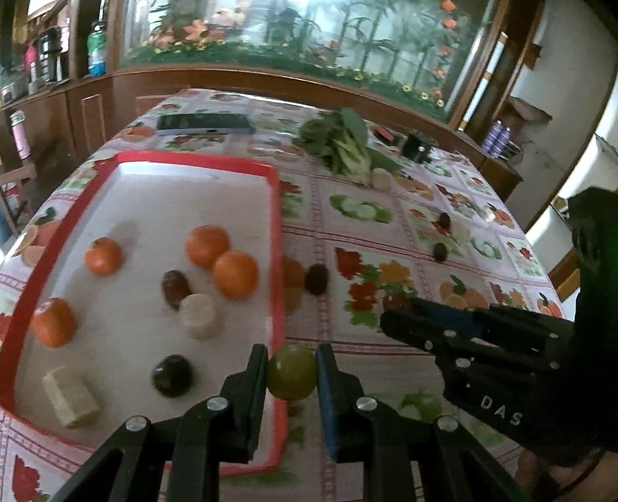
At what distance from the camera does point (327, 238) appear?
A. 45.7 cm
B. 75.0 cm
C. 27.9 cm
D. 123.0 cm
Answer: C.
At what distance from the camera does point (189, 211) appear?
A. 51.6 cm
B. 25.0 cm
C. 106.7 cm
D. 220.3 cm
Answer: B.
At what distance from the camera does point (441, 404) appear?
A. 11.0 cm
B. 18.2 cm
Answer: B.
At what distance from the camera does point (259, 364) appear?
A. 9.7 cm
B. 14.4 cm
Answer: A.
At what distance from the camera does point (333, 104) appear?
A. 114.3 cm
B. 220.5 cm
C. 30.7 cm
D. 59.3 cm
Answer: A.
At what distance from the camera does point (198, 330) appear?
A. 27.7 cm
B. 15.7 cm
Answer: B.
